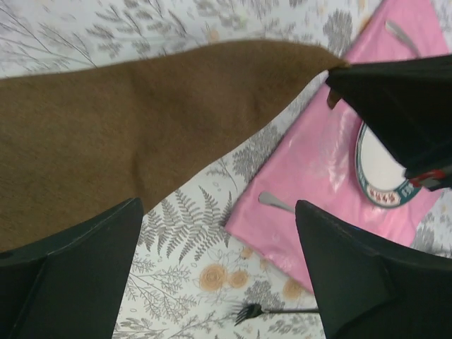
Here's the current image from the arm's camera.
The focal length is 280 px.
Measured at the fingertips, my distance to the cloth at pixel (311, 169) is 291 mm.
With the gripper as reference, the fork at pixel (251, 311) sits to the right.
The distance between the lens and the fork at pixel (251, 311) is 408 mm.
Lining my fingers up with the silver spoon at pixel (265, 198) takes a sideways move of 63 mm to the right.
